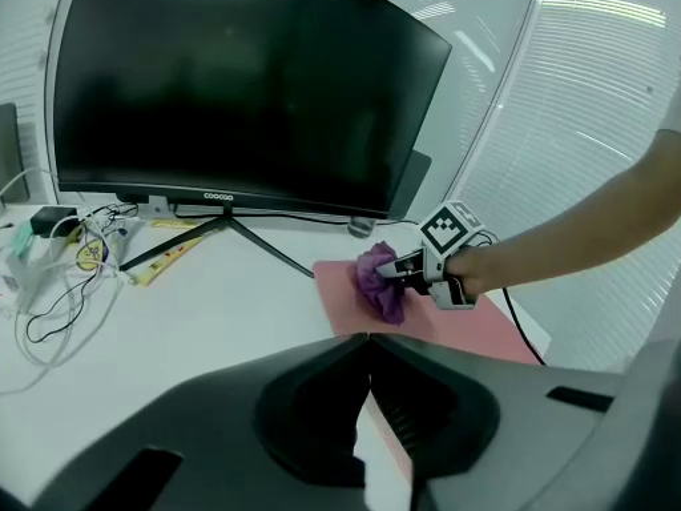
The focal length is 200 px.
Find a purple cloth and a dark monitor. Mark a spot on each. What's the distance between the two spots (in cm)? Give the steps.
Purple cloth: at (386, 293), depth ~ 35.6 cm
Dark monitor: at (249, 77), depth ~ 19.5 cm
Difference across the image ~ 36.0 cm
Depth difference = 35.6 - 19.5 = 16.1 cm
Distance = sqrt(difference across the image**2 + depth difference**2) = sqrt(36.0**2 + 16.1**2) = 39.4 cm
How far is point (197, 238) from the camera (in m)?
0.303
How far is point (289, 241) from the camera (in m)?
0.416
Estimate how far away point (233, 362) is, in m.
0.185
